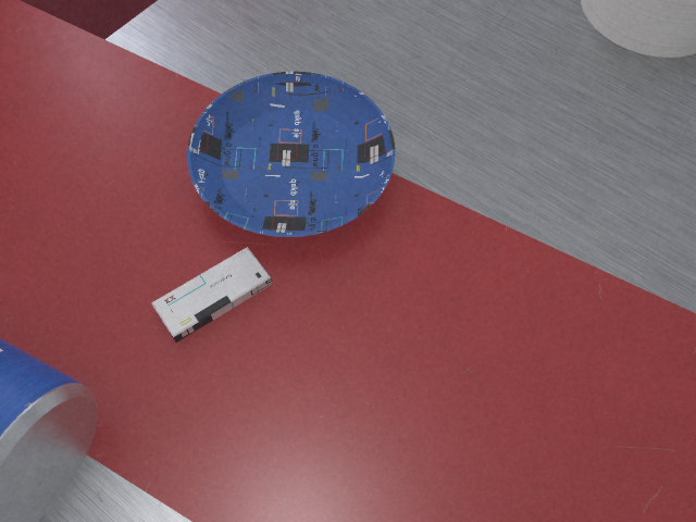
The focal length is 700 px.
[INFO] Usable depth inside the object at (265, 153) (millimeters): 14
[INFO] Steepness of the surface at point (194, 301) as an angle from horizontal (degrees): 0
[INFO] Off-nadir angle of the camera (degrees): 29
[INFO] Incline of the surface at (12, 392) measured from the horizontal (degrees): 28
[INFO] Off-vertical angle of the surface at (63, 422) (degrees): 0
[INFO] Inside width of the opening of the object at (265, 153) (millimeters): 116
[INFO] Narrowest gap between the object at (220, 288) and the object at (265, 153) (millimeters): 10
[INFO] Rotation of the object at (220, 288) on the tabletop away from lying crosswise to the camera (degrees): 36
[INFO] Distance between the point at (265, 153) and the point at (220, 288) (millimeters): 94
